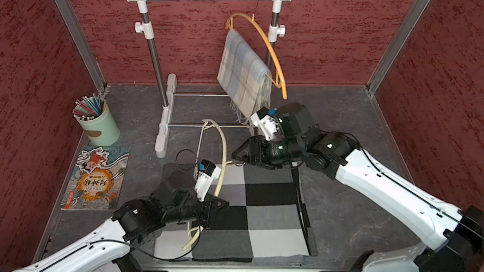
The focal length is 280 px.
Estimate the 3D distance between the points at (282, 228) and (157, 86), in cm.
62.0
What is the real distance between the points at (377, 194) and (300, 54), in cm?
76.1
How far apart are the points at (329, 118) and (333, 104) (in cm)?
8.4
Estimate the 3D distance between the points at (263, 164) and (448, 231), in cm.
34.0
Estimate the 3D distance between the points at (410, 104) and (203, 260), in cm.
88.7
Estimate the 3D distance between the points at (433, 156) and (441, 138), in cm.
7.4
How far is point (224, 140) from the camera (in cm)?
80.3
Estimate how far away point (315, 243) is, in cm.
82.6
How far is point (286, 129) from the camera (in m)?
0.59
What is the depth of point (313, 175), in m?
0.97
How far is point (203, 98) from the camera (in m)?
1.19
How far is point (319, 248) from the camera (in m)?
0.82
